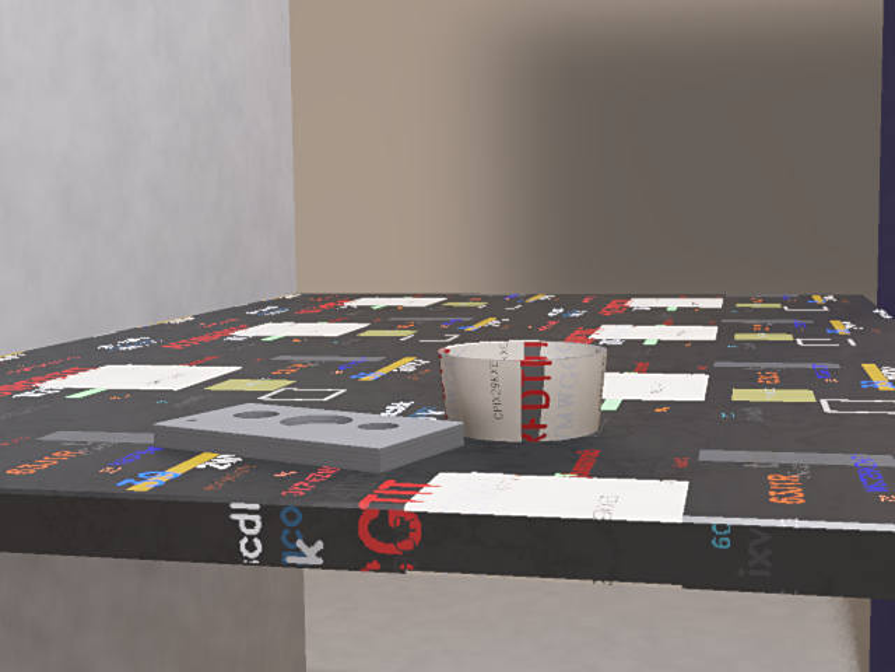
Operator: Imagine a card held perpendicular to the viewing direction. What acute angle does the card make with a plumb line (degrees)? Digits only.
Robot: 6
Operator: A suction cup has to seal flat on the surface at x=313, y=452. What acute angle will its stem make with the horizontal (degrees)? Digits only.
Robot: 0
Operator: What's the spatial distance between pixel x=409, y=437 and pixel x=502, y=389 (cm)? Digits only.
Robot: 6.9
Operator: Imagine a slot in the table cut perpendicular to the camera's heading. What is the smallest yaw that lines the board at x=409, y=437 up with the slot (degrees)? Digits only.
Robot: 31
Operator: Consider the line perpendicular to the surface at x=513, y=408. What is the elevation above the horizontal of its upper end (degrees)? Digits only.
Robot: 7
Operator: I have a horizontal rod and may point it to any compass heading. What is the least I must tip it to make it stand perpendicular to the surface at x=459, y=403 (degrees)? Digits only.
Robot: 7
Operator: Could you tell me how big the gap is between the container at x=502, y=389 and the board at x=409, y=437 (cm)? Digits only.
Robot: 1.6
